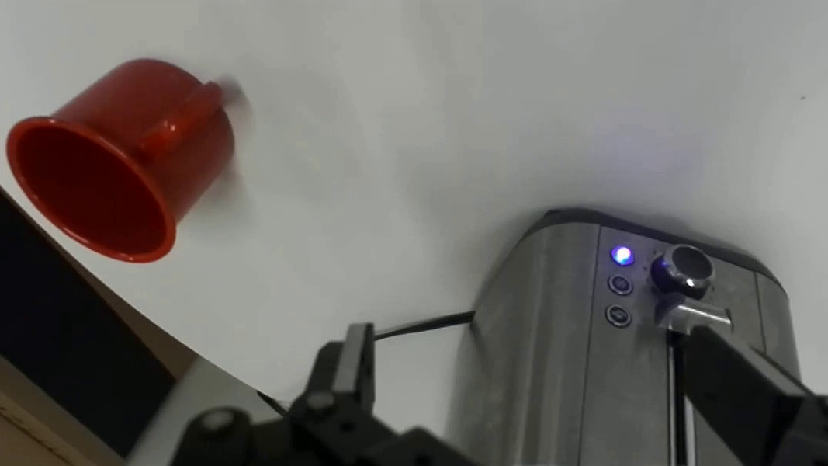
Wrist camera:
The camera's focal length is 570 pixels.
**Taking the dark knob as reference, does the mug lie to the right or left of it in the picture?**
Left

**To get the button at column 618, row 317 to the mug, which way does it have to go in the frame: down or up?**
Up

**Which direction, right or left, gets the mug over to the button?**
Right

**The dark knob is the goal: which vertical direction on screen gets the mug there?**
Down

